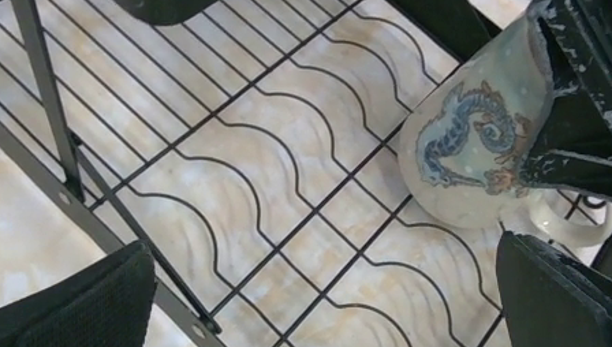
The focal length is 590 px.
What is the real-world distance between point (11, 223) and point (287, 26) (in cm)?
23.4

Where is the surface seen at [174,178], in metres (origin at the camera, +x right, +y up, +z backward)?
(-0.083, -0.003, -0.378)

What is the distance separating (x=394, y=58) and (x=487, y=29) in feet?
0.258

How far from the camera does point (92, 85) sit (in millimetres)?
393

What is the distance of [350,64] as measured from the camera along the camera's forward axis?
44.9 cm

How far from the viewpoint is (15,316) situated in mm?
95

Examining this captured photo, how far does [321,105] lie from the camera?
1.398 feet

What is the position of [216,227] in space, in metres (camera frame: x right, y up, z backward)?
(-0.055, -0.033, -0.370)

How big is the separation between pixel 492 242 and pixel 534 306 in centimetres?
29.7

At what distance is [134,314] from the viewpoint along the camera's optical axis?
0.134 metres

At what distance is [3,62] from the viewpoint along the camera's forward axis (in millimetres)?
388

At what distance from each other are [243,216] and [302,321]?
0.075 meters

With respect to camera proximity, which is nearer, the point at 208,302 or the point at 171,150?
the point at 208,302

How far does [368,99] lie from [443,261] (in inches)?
5.19

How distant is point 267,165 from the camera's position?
1.299 feet

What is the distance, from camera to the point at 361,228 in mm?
391

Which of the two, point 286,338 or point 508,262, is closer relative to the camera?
point 508,262

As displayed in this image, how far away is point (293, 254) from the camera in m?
0.372

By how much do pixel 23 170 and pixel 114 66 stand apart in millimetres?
94

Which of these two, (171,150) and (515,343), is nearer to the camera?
(515,343)

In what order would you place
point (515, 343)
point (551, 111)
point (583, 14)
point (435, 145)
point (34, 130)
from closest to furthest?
point (515, 343) < point (583, 14) < point (551, 111) < point (435, 145) < point (34, 130)

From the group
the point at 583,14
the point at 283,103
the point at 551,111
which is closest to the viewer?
the point at 583,14

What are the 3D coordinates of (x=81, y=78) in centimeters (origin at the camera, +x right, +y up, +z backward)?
(-14.7, 6.2, -39.4)
